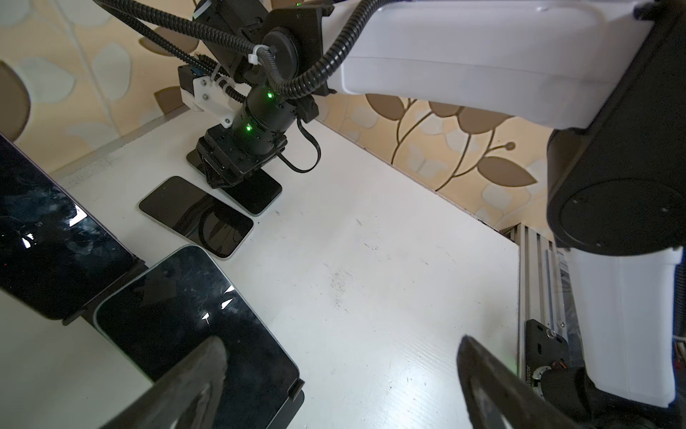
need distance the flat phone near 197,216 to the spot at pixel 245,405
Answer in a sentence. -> The vector from the flat phone near 197,216 to the spot at pixel 245,405 has a length of 0.253 meters.
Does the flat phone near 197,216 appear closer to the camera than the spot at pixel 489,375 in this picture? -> nope
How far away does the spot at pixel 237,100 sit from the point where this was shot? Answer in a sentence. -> Judging by eye, the spot at pixel 237,100 is 0.294 meters from the camera.
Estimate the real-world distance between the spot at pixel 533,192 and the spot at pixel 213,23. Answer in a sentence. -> The Euclidean distance from the spot at pixel 533,192 to the spot at pixel 213,23 measures 0.601 meters.
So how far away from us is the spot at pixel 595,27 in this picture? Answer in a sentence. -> Relative to the camera, the spot at pixel 595,27 sits at a depth of 0.112 meters.
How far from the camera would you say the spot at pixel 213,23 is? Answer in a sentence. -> The scene depth at the spot at pixel 213,23 is 0.233 meters.
